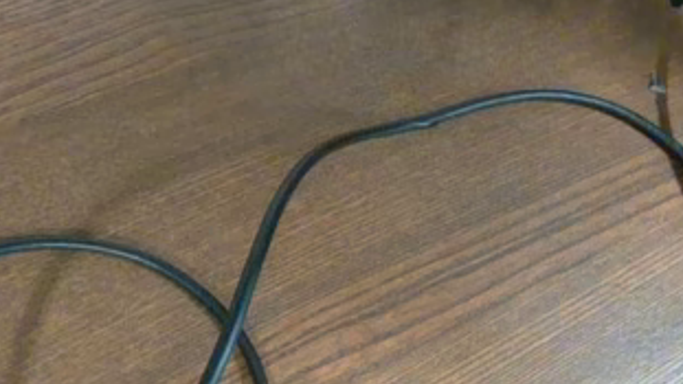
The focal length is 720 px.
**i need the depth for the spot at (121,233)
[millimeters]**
Roughly 294 mm from the viewpoint.

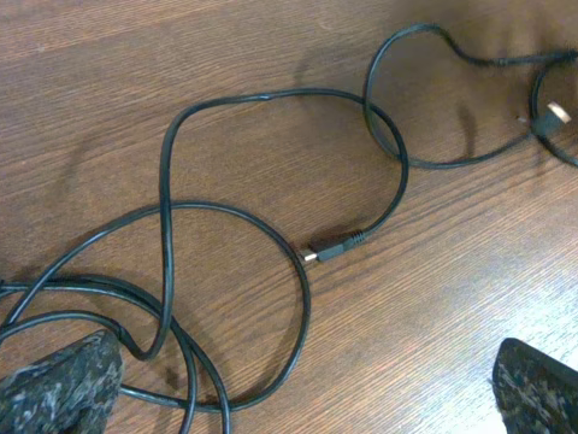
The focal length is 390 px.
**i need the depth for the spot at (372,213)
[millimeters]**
Roughly 320 mm from the viewpoint.

